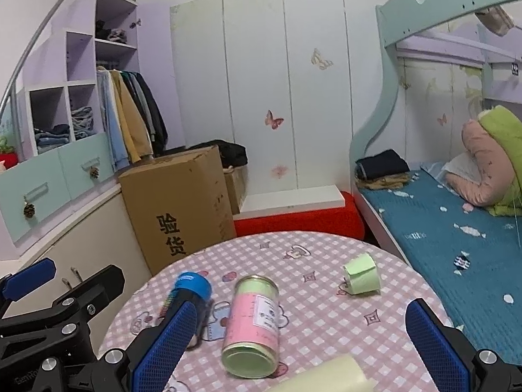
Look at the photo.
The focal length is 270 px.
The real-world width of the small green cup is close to 5.1 cm.
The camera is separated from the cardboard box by 109.7 cm.
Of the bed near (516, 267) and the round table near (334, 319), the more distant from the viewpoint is the bed.
